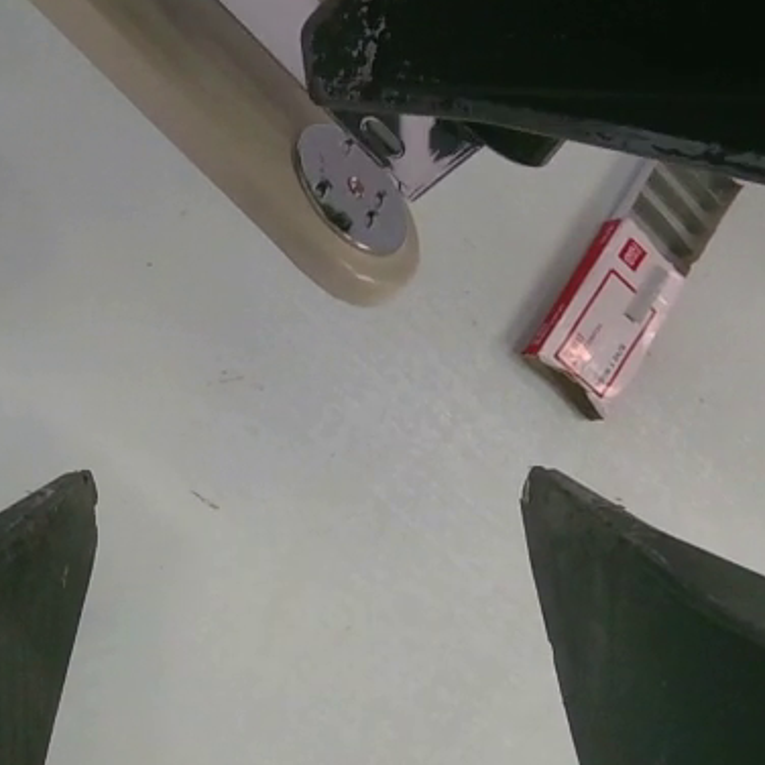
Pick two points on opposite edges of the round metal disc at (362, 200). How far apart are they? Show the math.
Actual size ≈ 3.1 cm
Edge pixels: (304, 128), (400, 247)
Size in pixels = √((400 - 304)² + (247 - 128)²) = 153 px
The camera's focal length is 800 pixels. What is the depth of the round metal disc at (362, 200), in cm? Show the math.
Distance from the camera = focal length · actual size / size in pixels = 800 · 3.1 / 153 = 16.2 cm
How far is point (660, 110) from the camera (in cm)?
10.1
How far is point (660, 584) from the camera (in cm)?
9.1
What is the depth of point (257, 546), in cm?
25.8
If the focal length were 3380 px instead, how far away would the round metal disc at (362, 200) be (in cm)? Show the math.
Distance from the camera = focal length · actual size / size in pixels = 3380 · 3.1 / 153 = 68.5 cm
